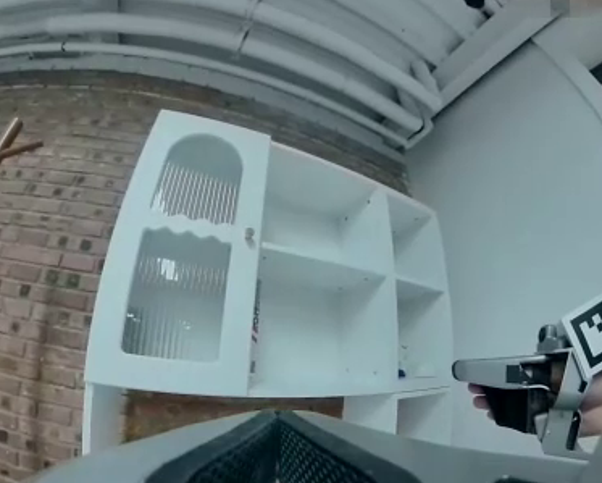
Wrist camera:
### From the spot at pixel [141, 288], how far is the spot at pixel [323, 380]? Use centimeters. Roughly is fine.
Roughly 62 centimetres.

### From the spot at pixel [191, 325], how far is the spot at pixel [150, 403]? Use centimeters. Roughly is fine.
Roughly 39 centimetres.

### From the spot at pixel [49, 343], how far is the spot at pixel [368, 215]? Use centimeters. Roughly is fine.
Roughly 109 centimetres.

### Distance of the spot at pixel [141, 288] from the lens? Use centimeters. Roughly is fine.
It's about 38 centimetres away.

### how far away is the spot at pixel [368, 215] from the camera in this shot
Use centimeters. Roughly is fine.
Close to 84 centimetres.

